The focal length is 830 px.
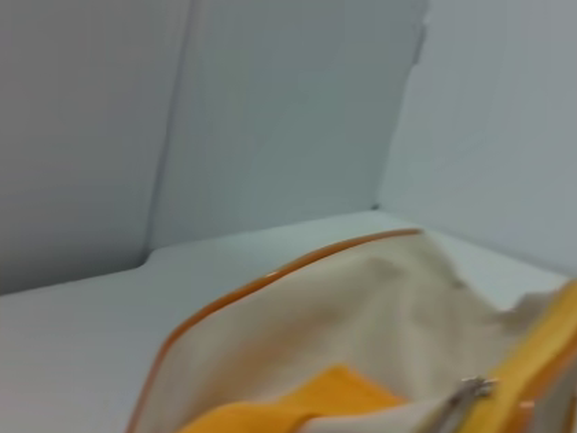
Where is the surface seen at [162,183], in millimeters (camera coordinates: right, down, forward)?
(-97, -25, 639)

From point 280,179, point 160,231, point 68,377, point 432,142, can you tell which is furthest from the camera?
point 432,142

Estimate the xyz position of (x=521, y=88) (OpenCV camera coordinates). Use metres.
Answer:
(0.241, -0.133, 0.888)

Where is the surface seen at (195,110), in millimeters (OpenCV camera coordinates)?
(-72, -82, 644)

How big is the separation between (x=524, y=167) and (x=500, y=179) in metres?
0.027

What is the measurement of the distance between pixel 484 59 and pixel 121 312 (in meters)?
0.541

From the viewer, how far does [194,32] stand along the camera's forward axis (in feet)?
2.011

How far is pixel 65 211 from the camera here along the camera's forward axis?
1.834 feet

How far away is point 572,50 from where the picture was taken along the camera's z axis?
86.1 centimetres

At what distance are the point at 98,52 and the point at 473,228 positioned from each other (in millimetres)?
519

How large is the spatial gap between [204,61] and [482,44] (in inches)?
15.21

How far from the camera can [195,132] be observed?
0.653 meters

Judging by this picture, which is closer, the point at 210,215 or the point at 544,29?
the point at 210,215

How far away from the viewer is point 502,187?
0.907 m

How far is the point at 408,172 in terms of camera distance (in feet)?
3.132

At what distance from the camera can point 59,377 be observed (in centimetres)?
42.9

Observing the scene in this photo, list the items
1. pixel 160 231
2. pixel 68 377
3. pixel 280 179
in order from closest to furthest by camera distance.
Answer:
1. pixel 68 377
2. pixel 160 231
3. pixel 280 179

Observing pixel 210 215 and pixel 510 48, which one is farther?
pixel 510 48

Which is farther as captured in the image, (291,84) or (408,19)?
(408,19)

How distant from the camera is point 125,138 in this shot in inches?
23.16

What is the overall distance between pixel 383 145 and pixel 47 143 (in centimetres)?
49.4

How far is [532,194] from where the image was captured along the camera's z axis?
893 millimetres

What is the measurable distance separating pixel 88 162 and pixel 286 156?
0.253 m
